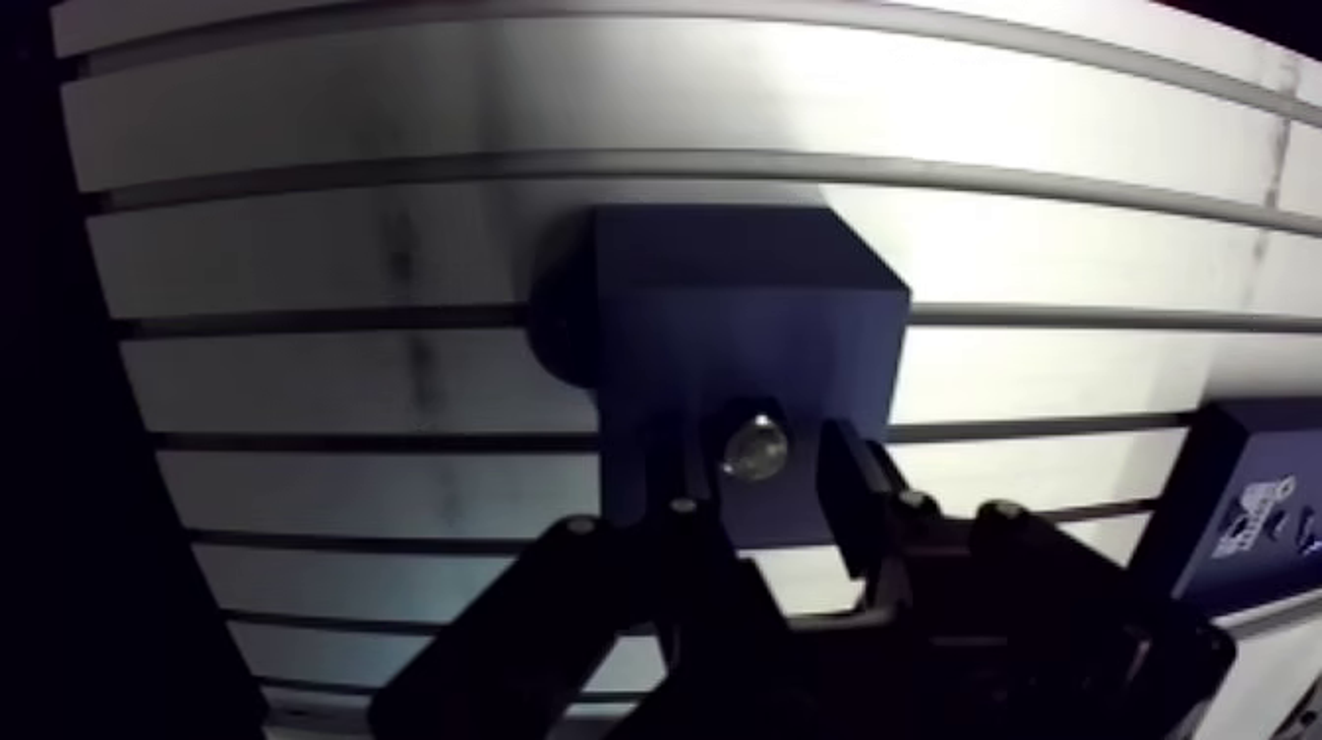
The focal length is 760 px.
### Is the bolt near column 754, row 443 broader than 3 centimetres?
No

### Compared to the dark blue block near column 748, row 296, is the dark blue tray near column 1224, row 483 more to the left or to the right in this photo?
Right

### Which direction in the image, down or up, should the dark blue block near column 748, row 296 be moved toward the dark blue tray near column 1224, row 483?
Down

